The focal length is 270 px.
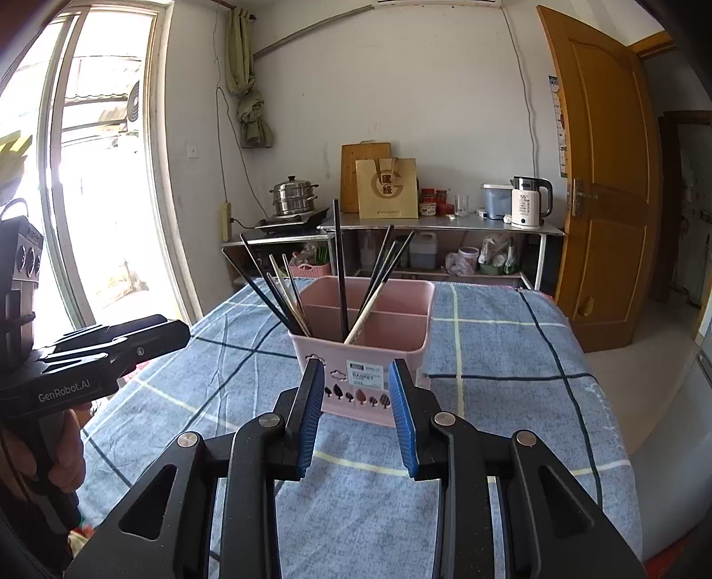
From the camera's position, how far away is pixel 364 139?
1.479 meters

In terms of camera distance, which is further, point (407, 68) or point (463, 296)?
point (407, 68)

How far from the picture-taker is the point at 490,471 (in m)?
0.062

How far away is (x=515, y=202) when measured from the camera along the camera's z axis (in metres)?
1.032

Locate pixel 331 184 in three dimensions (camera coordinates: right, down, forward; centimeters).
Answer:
(-14.3, -73.7, 165.6)

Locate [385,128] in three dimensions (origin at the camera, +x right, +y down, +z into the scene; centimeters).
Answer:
(19.0, -102.8, 141.2)

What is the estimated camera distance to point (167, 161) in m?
1.033

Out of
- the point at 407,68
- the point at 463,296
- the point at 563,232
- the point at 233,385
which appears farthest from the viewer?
the point at 407,68

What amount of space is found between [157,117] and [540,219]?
2000 mm

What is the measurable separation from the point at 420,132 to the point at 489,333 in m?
1.412

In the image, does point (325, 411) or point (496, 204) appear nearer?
point (325, 411)

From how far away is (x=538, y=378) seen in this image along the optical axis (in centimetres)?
30.7

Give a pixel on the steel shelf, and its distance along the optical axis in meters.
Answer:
(440, 225), 1.193 meters

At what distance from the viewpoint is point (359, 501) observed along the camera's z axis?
0.206m

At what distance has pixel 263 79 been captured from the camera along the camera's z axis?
55.09 inches

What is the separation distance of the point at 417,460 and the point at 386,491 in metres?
0.202

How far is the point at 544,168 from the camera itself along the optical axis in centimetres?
121.6

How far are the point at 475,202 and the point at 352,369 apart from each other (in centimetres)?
151.6
